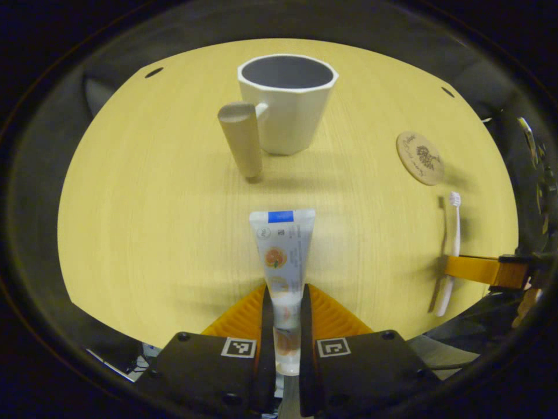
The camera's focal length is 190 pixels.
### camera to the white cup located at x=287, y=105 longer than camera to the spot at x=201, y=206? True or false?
False.

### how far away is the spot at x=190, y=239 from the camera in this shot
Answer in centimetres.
Around 18.2 cm.

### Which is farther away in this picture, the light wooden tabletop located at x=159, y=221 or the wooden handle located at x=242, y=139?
The light wooden tabletop.

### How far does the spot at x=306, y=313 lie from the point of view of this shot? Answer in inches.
Around 3.9 in.

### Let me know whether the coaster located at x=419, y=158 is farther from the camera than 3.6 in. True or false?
True.

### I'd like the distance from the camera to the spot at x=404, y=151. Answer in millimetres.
Around 202 mm.

